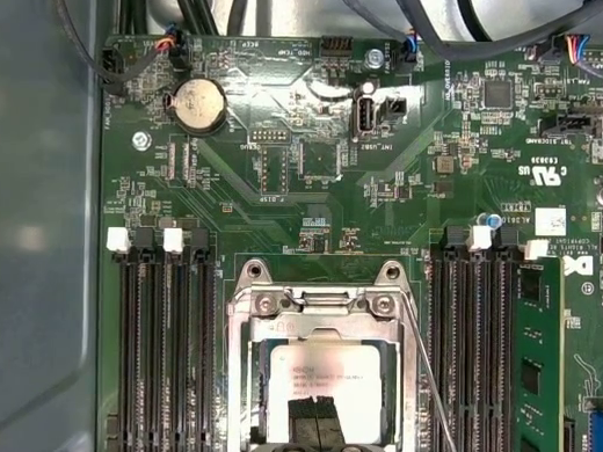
whether the spot at pixel (502, 70) is farther from the viewer than the spot at pixel (11, 166)
Yes or no?
Answer:
Yes.
Checking: how far is the cpu at (324, 369) from the spot at pixel (37, 291)?
Answer:
About 0.104 m, straight-line.
How far back from the lens is the cpu at (324, 369)?
Answer:
I'd estimate 0.177 m.
What's the camera's distance to the spot at pixel (37, 291)?
Answer:
0.140 m or so.
